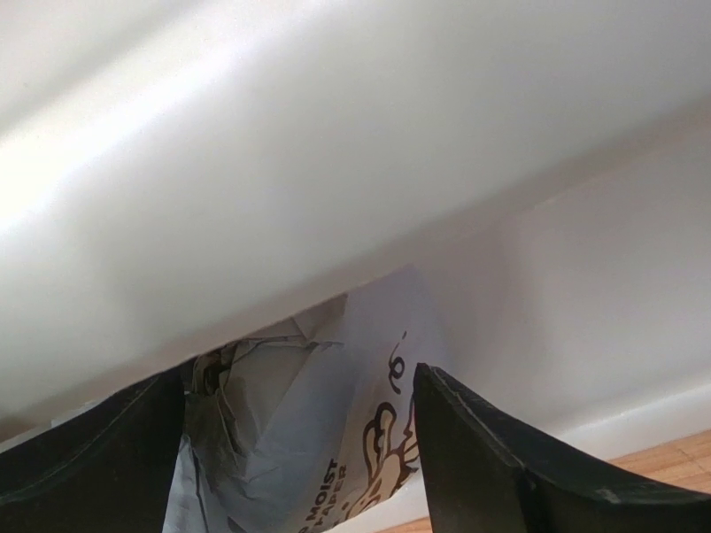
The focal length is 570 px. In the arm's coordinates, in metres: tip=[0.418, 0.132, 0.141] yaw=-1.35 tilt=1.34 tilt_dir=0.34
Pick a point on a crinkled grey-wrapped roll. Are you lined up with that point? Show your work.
Crinkled grey-wrapped roll: pixel (297, 451)
Where the gripper would land if lowered straight down: (294, 382)
Offset right in the picture ≈ 0.004 m
Offset up in the picture ≈ -0.020 m
Picture right, in the arm's axes = (cos(yaw), sin(yaw)) = (cos(-1.35), sin(-1.35)) = (0.219, -0.976)
Picture up, in the arm's axes = (-sin(yaw), cos(yaw)) = (0.976, 0.219)
Move = offset right * picture right + offset up * picture up = 0.004 * (0.219, -0.976) + (-0.020) * (0.976, 0.219) = (-0.019, -0.008) m
Target = tip + move = (0.418, 0.132) + (-0.019, -0.008) = (0.399, 0.124) m
Length of the move = sqrt((-0.019)^2 + (-0.008)^2) = 0.021 m
Lined up (within 0.02 m)? 0.021 >= 0.02, so no
